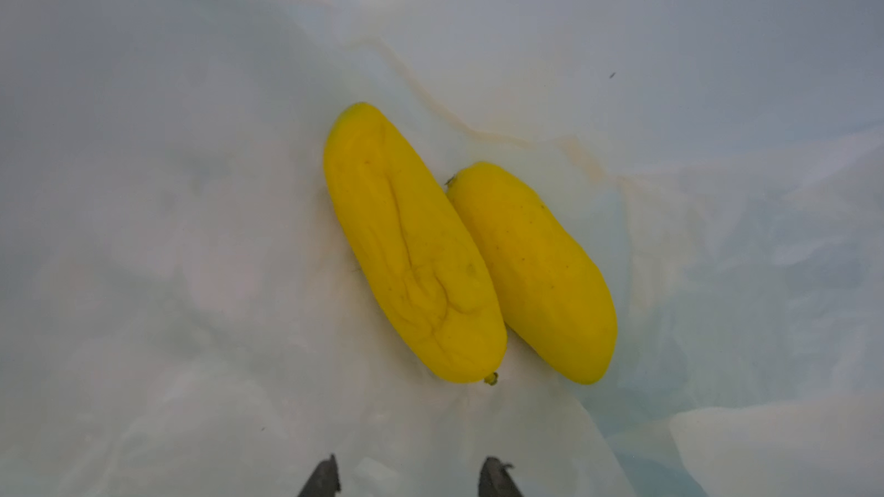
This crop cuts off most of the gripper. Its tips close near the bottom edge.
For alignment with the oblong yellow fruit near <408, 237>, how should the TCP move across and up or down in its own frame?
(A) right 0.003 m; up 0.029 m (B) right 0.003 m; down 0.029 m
(A)
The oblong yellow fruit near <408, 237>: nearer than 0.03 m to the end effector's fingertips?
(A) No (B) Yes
(A)
